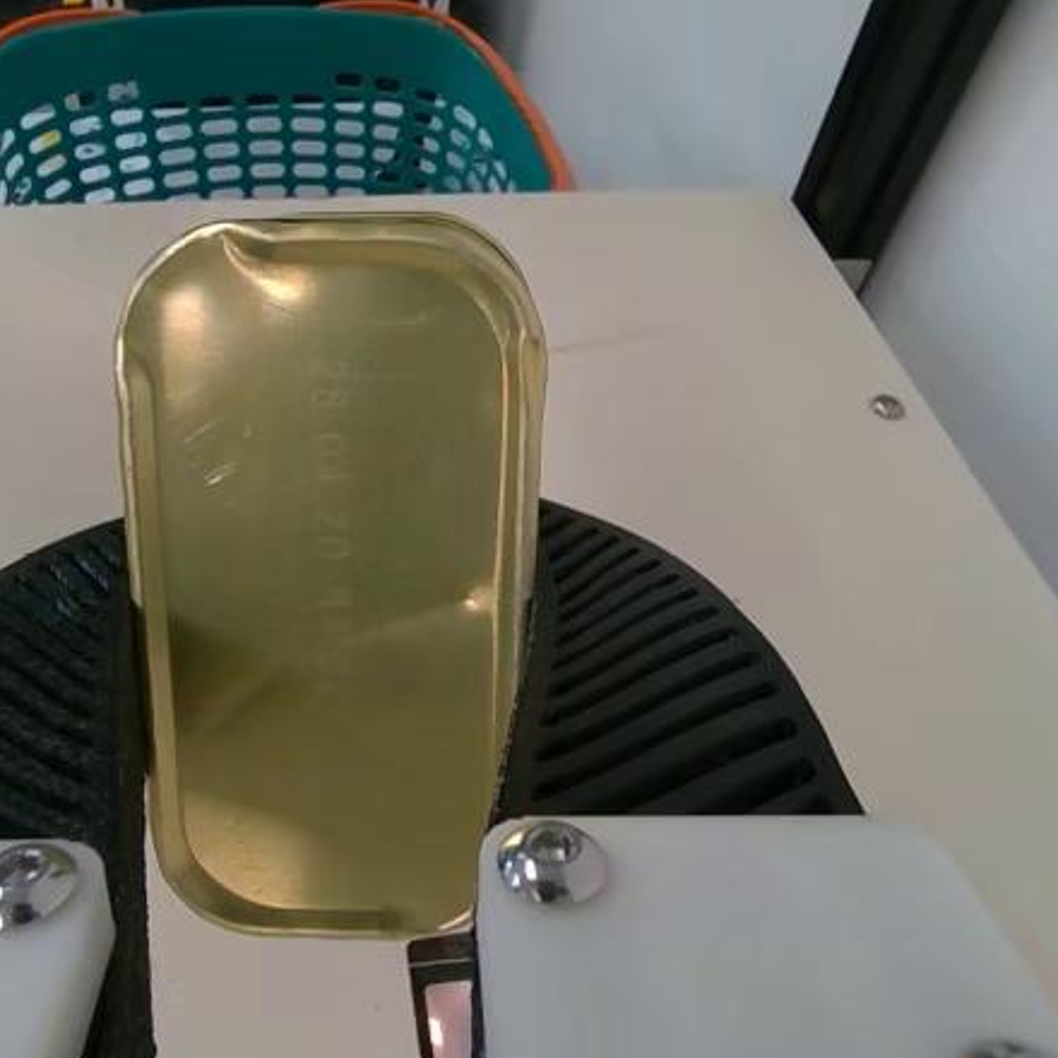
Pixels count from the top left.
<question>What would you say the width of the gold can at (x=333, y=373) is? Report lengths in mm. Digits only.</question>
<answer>43</answer>
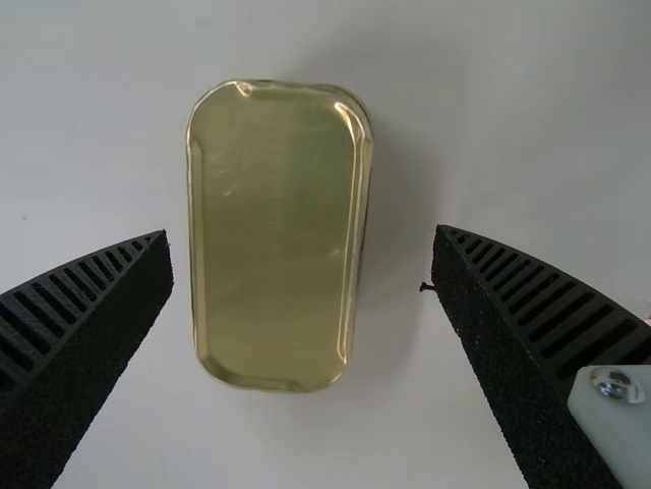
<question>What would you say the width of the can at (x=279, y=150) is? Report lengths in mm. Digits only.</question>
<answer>51</answer>
